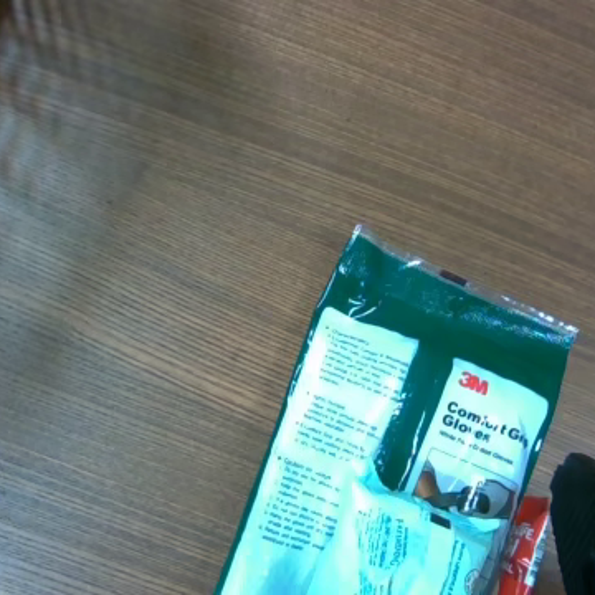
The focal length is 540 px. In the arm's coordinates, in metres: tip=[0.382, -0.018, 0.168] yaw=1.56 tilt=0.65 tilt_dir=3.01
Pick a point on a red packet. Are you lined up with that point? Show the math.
Red packet: pixel (524, 552)
Where the gripper would land, going straight down: (240, 433)
Gap right in the image ≈ 0.132 m
Gap up in the image ≈ -0.053 m
Image right, in the arm's axes = (cos(yaw), sin(yaw)) = (cos(1.56), sin(1.56)) = (0.011, 1.000)
Image up, in the arm's axes = (-sin(yaw), cos(yaw)) = (-1.000, 0.011)
Move = gap right × image right + gap up × image up = 0.132 × (0.011, 1.000) + (-0.053) × (-1.000, 0.011) = (0.054, 0.131) m
Goal = tip + move = (0.382, -0.018) + (0.054, 0.131) = (0.436, 0.113) m
Length of the move = √(0.054² + 0.131²) = 0.142 m
Lined up (within 0.02 m)? 0.142 ≥ 0.02, so no
